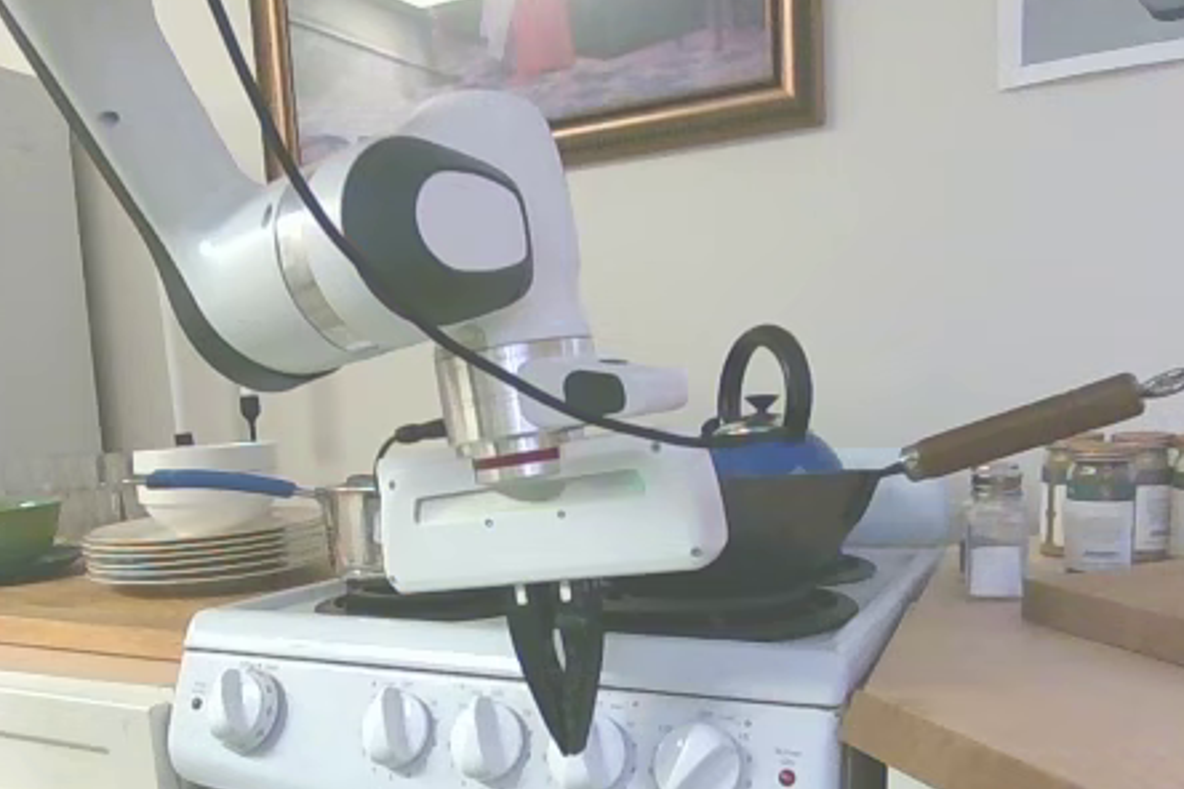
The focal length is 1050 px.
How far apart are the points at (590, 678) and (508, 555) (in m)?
0.083
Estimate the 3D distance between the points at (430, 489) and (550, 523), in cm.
7.7
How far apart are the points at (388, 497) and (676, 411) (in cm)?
17.5
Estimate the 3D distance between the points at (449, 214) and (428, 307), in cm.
4.2
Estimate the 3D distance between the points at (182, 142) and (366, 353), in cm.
13.5
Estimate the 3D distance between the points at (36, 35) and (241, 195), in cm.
11.1
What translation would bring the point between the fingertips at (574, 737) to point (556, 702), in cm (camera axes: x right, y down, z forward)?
-1.1, -2.1, -0.9
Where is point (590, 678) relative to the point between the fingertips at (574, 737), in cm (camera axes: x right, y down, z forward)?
0.8, -3.4, -0.8
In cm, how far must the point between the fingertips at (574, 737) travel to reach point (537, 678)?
4.1
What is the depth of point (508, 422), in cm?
53.6
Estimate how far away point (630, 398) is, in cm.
51.2
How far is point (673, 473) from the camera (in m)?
0.516
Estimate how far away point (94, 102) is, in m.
0.475
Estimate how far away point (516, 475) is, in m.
0.565
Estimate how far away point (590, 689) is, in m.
0.586
